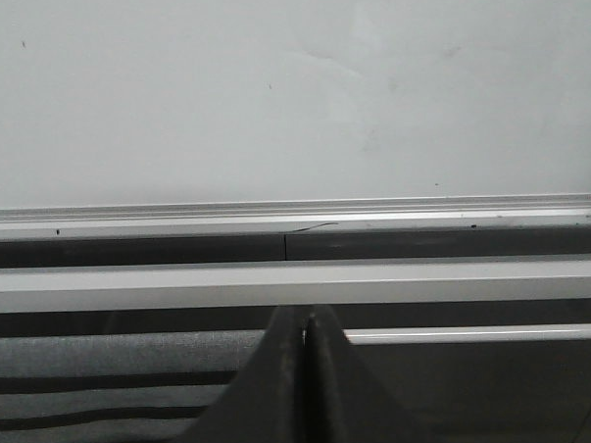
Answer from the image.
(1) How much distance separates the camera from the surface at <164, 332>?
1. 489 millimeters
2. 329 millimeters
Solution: 2.
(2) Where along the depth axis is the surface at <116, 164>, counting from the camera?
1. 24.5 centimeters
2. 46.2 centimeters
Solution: 1.
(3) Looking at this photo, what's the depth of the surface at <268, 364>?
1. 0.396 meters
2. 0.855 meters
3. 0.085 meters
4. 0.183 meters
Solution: 3.
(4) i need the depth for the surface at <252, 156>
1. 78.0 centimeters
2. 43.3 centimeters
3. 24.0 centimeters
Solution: 3.
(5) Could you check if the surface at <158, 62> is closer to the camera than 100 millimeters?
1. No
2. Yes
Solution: 1.
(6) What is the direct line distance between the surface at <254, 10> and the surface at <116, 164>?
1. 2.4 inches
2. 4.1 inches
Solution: 2.
